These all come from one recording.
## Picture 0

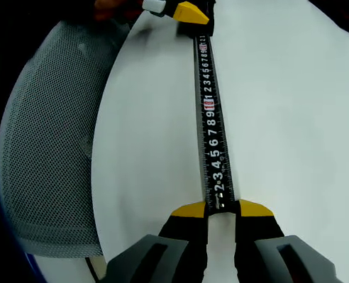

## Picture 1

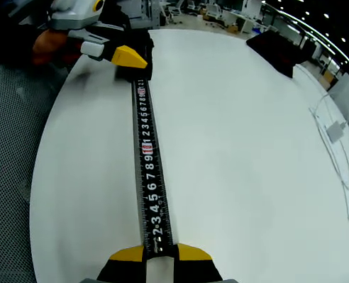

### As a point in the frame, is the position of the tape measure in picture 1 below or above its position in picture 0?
below

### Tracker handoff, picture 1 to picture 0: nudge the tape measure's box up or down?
up

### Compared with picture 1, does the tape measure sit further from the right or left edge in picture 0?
left

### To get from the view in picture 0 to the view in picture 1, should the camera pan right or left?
right

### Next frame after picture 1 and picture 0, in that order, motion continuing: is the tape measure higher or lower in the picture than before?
higher

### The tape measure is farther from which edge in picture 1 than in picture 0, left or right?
right

